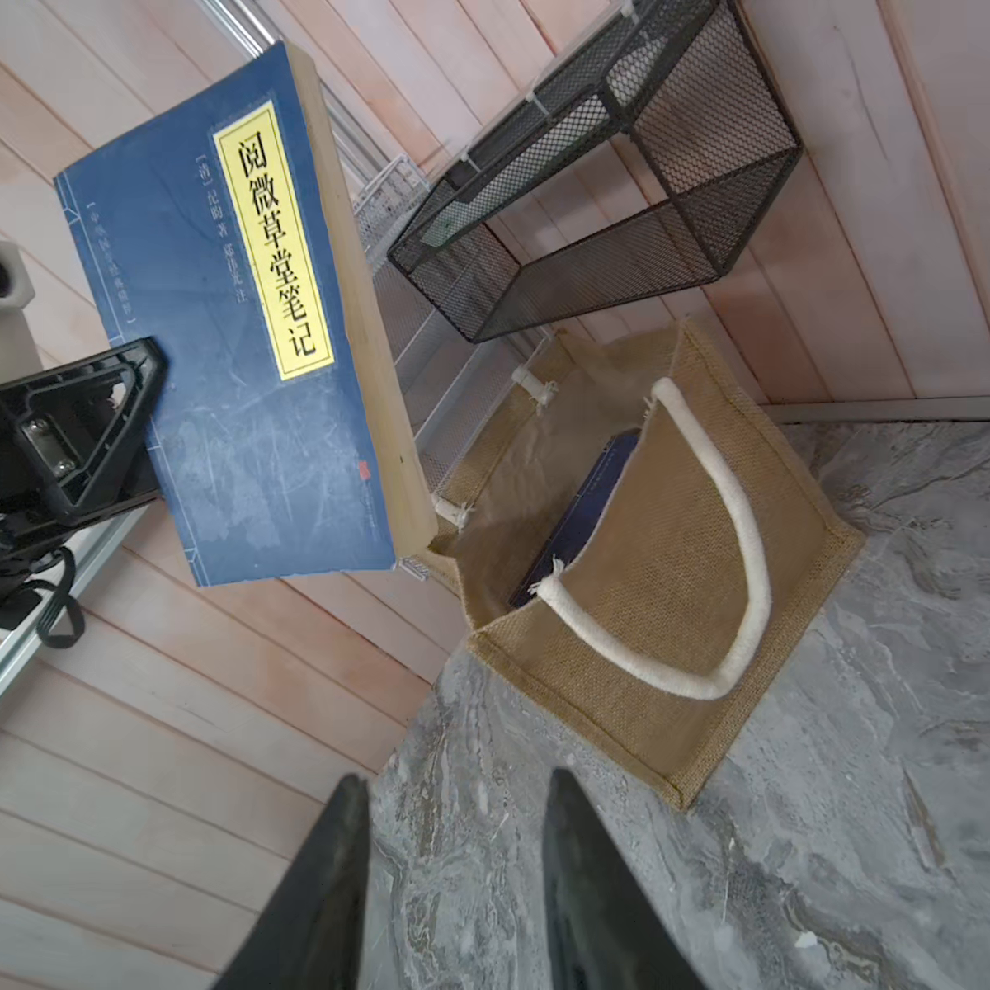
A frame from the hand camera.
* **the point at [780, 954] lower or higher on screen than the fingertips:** lower
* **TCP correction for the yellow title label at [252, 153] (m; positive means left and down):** 0.077, -0.100
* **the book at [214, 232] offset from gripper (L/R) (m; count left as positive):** 0.097
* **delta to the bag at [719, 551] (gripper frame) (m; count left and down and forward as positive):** -0.182, 0.128, 0.277
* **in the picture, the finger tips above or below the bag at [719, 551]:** below
